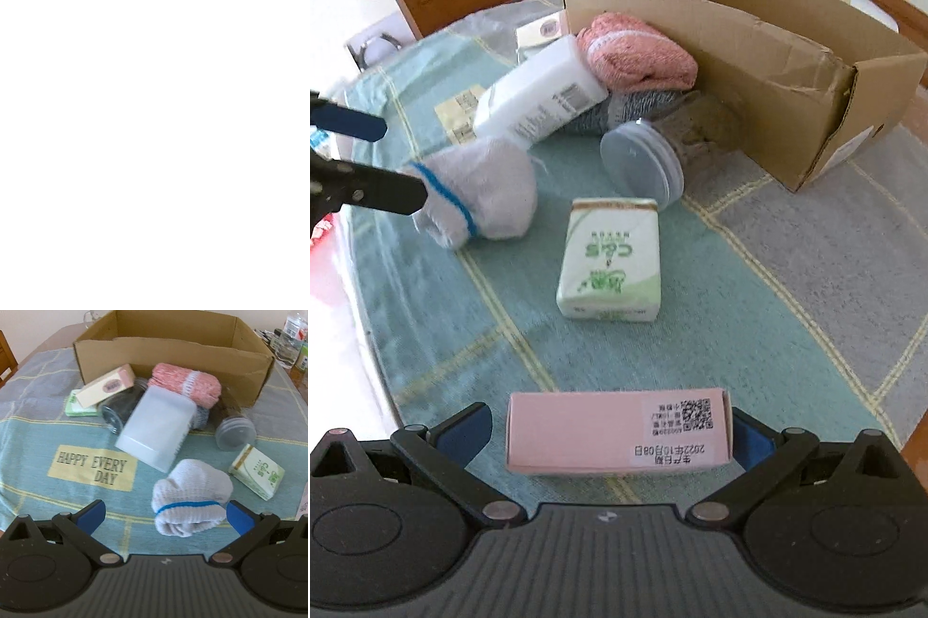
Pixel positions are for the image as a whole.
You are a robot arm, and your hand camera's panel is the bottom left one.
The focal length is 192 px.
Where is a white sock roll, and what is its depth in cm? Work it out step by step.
Location: (190, 499)
Opposite edges: (186, 537), (196, 459)
Apparent size = √((196 - 186)² + (537 - 459)²) = 79 px
Real size ≈ 7.5 cm
Depth = focal length × real size / apparent size = 192 × 7.5 / 79 = 18.2 cm
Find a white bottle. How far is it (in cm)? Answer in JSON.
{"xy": [155, 431], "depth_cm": 19.8}
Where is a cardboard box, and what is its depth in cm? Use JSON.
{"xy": [173, 353], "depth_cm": 22.7}
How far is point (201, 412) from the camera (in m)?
0.24
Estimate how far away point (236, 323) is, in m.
0.34
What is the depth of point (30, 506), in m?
0.19
